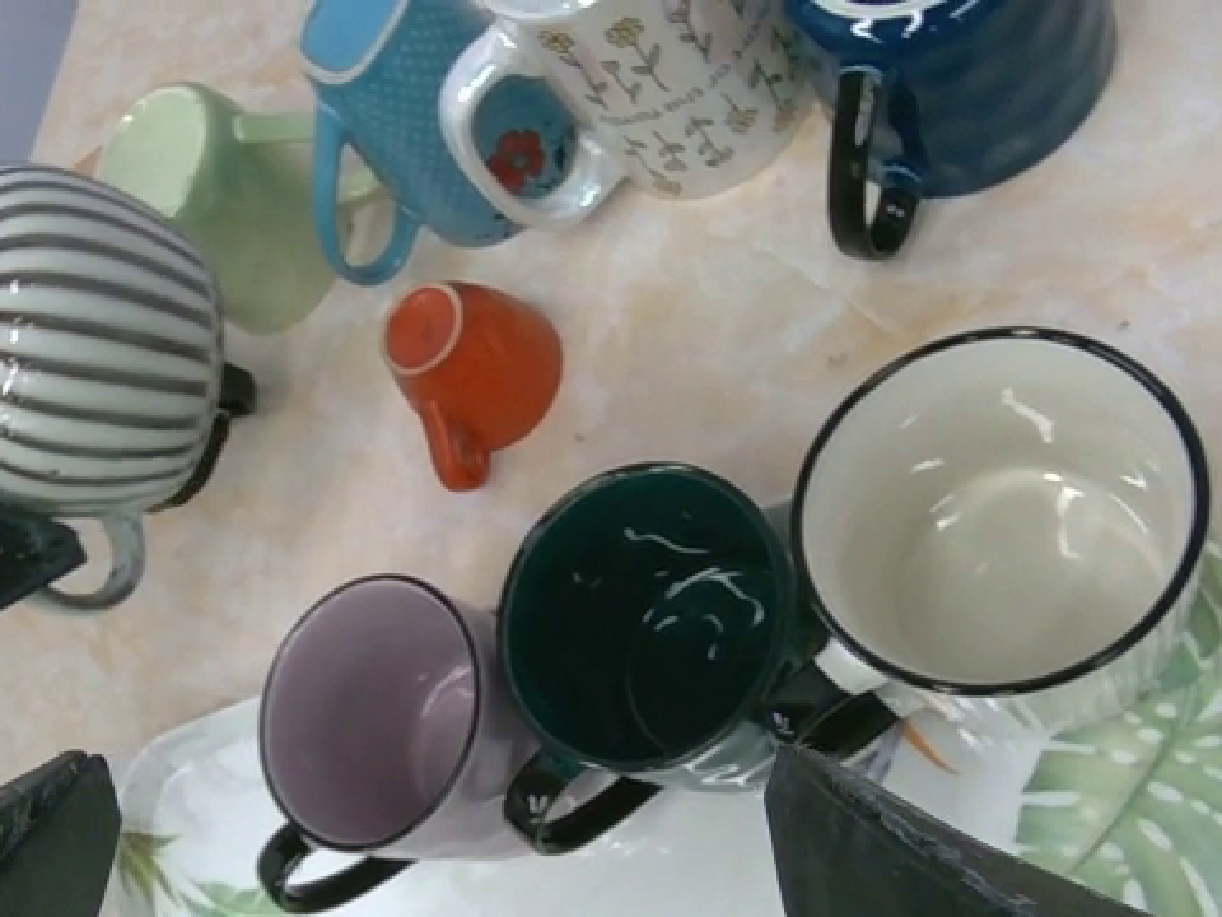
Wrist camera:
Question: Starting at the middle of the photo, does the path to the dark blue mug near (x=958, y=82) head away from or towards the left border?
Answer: away from

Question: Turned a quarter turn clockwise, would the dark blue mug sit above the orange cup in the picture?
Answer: no

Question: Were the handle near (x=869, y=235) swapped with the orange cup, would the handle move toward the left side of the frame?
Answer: yes

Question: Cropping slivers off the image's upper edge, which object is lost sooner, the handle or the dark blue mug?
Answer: the dark blue mug

